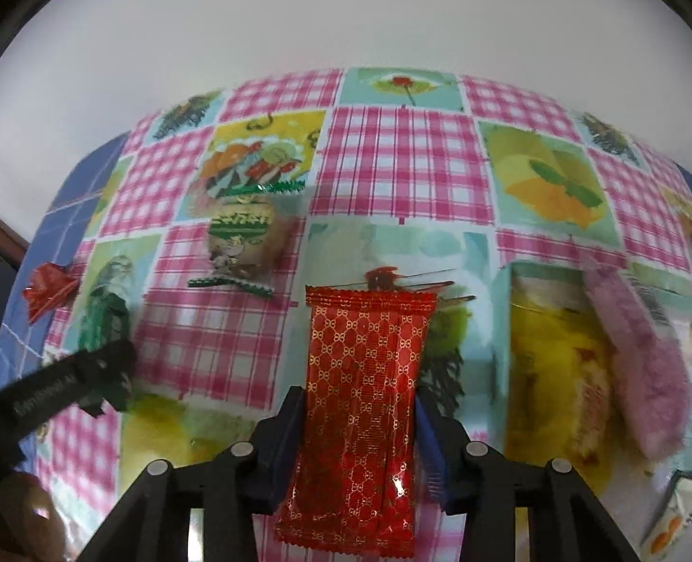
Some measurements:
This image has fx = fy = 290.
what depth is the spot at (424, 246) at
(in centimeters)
In camera coordinates, the spot at (424, 246) has a depth of 17.4 centimeters.
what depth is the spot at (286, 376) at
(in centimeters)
In camera coordinates, the spot at (286, 376) has a depth of 15.1 centimeters.
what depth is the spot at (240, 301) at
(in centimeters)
In camera coordinates, the spot at (240, 301) has a depth of 17.5 centimeters.
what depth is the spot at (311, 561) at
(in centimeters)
In camera coordinates, the spot at (311, 561) has a depth of 10.0 centimeters.
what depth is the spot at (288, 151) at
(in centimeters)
In camera coordinates, the spot at (288, 151) has a depth of 22.3 centimeters.
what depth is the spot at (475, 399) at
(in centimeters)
In camera coordinates, the spot at (475, 399) has a depth of 13.2 centimeters.
